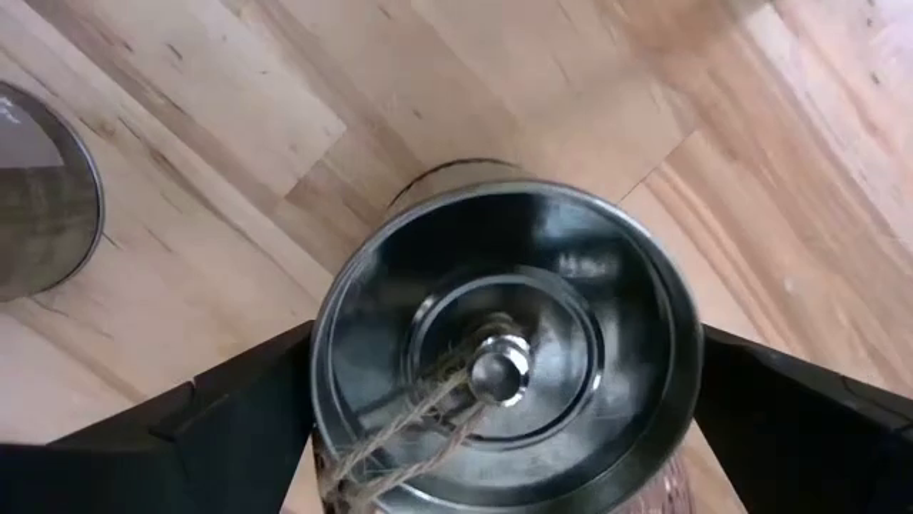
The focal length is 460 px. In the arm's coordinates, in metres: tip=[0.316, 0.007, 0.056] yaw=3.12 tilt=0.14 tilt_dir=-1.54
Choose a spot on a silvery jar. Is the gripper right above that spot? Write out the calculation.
Silvery jar: at (500, 343)
Going straight down, the gripper lands at: (509, 336)
Offset right in the picture ~ -0.003 m
Offset up in the picture ~ 0.007 m
Picture right, in the arm's axes = (cos(yaw), sin(yaw)) = (cos(3.12), sin(3.12)) = (-1.000, 0.022)
Picture up, in the arm's axes = (-sin(yaw), cos(yaw)) = (-0.022, -1.000)
Move = offset right * picture right + offset up * picture up = -0.003 * (-1.000, 0.022) + 0.007 * (-0.022, -1.000) = (0.003, -0.007) m
Target = tip + move = (0.316, 0.007) + (0.003, -0.007) = (0.319, 0.000) m
Length of the move = sqrt(0.003**2 + (-0.007)**2) = 0.008 m
Lined up (within 0.02 m)? 0.008 < 0.02, so yes
